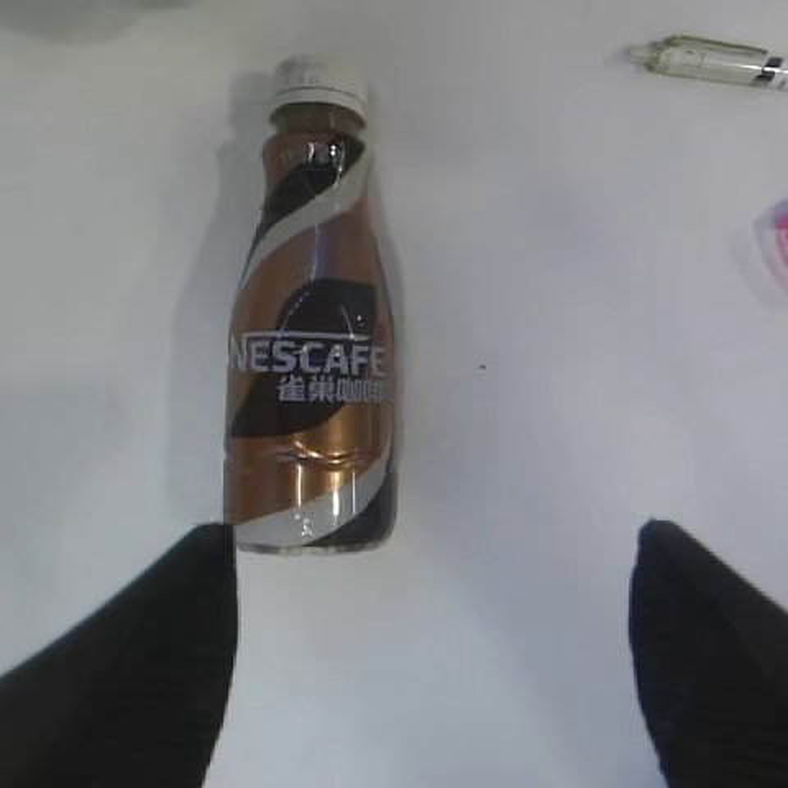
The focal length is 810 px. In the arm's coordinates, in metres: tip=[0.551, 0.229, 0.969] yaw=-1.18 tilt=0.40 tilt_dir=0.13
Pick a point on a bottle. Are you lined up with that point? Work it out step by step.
Bottle: pixel (312, 376)
Going straight down, the gripper lands at: (383, 472)
Error right in the picture ≈ -0.023 m
Error up in the picture ≈ 0.030 m
Picture right, in the arm's axes = (cos(yaw), sin(yaw)) = (cos(-1.18), sin(-1.18)) = (0.381, -0.925)
Picture up, in the arm's axes = (-sin(yaw), cos(yaw)) = (0.925, 0.381)
Move = error right × picture right + error up × picture up = -0.023 × (0.381, -0.925) + 0.030 × (0.925, 0.381) = (0.019, 0.033) m
Goal = tip + move = (0.551, 0.229) + (0.019, 0.033) = (0.570, 0.262) m
Length of the move = √(0.019² + 0.033²) = 0.038 m
Lined up (within 0.02 m)? 0.038 ≥ 0.02, so no
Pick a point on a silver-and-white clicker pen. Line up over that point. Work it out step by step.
Silver-and-white clicker pen: pixel (680, 56)
Going straight down, the gripper lands at: (383, 472)
Error right in the picture ≈ 0.118 m
Error up in the picture ≈ 0.159 m
Picture right, in the arm's axes = (cos(yaw), sin(yaw)) = (cos(-1.18), sin(-1.18)) = (0.381, -0.925)
Picture up, in the arm's axes = (-sin(yaw), cos(yaw)) = (0.925, 0.381)
Move = error right × picture right + error up × picture up = 0.118 × (0.381, -0.925) + 0.159 × (0.925, 0.381) = (0.192, -0.049) m
Goal = tip + move = (0.551, 0.229) + (0.192, -0.049) = (0.743, 0.180) m
Length of the move = √(0.192² + (-0.049)²) = 0.198 m
Lined up before moving (within 0.02 m)? 0.198 ≥ 0.02, so no
